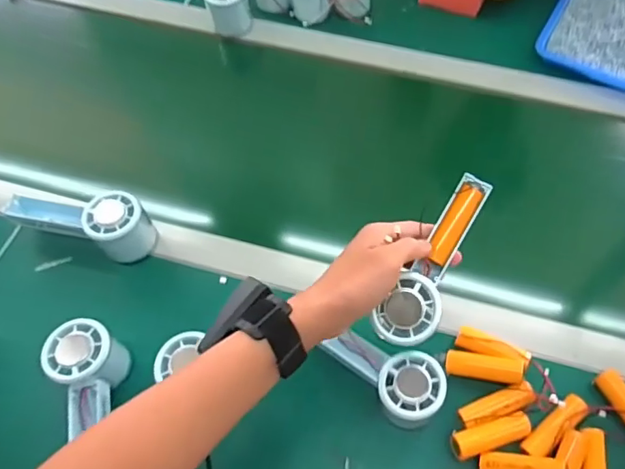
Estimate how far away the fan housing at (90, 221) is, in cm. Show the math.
Endpoints: (13, 195), (152, 251)
Real size ≈ 16.0 cm
Size in the image = √((152 − 13)² + (251 − 195)²) = 150 px
Focal length ≈ 530 px
Distance = focal length × real size / size in the image = 530 × 16.0 / 150 = 56.5 cm
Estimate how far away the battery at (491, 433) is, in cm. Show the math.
Endpoints: (453, 448), (531, 422)
Real size ≈ 7.2 cm
Size in the image = √((531 − 453)² + (448 − 422)²) = 82 px
Distance = focal length × real size / size in the image = 530 × 7.2 / 82 = 46.5 cm
